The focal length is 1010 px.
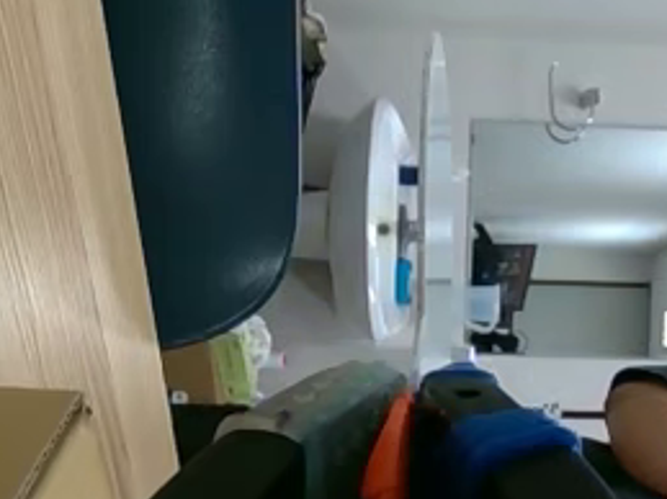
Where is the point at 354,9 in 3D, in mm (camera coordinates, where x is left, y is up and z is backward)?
(-60, 588, -2599)

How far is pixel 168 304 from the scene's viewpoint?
61.1 cm

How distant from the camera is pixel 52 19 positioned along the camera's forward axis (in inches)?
17.35

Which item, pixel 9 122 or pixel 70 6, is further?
pixel 70 6

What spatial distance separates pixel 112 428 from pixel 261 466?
43.1 cm

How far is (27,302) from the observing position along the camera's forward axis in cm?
41.8

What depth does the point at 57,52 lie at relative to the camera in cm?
44.3

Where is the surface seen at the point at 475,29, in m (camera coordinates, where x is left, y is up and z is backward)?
(-0.365, 0.557, -2.627)

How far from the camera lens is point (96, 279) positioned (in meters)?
0.49

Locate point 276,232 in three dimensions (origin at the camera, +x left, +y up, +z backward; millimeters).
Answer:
(32, 9, -626)

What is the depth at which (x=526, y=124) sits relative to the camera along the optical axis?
8.551 ft

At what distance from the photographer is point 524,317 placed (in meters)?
3.04

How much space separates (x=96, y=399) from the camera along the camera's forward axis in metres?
0.49

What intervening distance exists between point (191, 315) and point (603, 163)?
224.8 centimetres

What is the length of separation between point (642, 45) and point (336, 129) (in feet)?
2.67

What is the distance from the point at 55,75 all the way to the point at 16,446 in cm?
28.7

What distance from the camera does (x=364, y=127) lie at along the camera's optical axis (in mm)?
2308

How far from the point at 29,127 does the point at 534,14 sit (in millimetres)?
2221

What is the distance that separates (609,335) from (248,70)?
2.60 m
